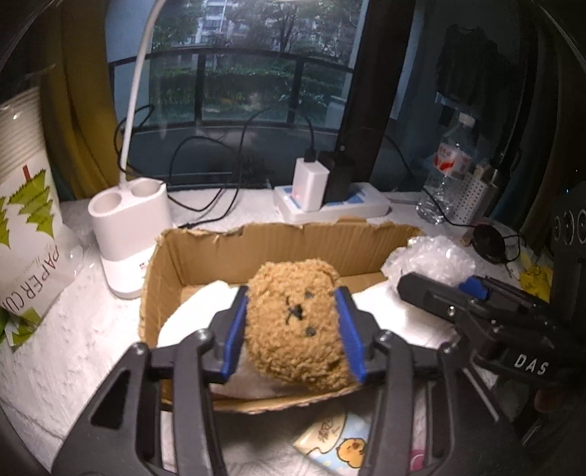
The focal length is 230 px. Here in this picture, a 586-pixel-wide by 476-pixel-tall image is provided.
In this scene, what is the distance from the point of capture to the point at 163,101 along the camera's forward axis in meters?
0.29

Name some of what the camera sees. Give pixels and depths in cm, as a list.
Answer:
- brown plush bear (295,325): 9.3 cm
- cardboard box (255,241): 18.4 cm

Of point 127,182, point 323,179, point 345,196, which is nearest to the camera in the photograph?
point 127,182

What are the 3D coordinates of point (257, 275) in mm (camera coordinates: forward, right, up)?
(112, -17, -20)

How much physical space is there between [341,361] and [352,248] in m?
0.14

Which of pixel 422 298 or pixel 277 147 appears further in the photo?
pixel 277 147

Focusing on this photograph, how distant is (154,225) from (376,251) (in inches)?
9.43

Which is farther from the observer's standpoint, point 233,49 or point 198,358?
point 233,49

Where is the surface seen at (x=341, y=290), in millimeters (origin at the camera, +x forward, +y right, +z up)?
(113, 26, -28)

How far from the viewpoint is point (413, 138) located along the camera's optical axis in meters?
1.73

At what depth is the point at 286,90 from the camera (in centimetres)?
36.1

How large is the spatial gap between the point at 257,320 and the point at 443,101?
1913 millimetres

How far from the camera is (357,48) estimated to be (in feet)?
1.05

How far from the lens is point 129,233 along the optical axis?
0.18 m

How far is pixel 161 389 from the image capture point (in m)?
0.06

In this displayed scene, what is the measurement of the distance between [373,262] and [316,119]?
32.3 cm

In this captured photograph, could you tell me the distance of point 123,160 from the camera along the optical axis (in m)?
0.16

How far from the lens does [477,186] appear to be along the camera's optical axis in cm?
34.5
